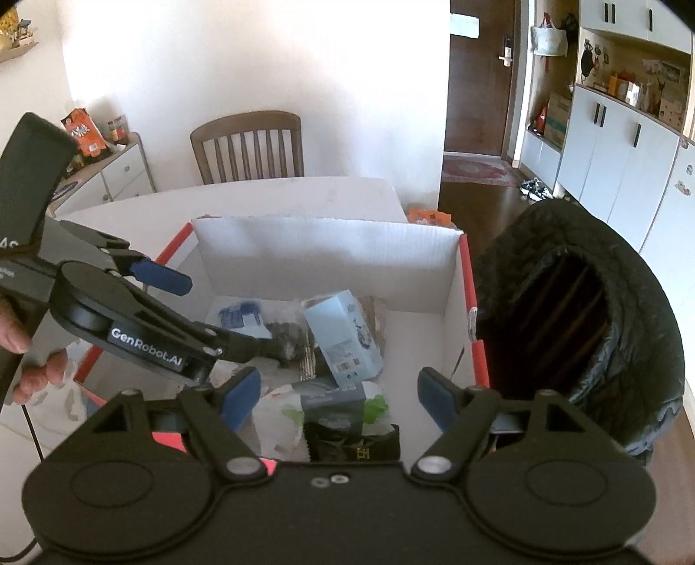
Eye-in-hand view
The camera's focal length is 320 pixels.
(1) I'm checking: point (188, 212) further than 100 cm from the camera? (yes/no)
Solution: No.
